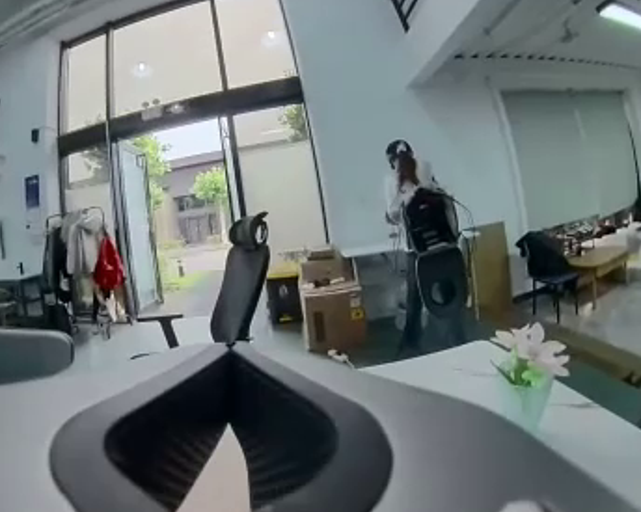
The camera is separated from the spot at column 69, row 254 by 2.17 metres.
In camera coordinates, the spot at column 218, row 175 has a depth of 3.08 metres.
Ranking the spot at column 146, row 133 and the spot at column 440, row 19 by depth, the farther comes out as the spot at column 146, row 133.
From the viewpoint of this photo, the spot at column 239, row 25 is 2.63 metres away.
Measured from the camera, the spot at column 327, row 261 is 2.55 metres away.
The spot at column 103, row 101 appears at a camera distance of 2.50 metres.
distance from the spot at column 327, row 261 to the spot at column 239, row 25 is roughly 2.99 metres
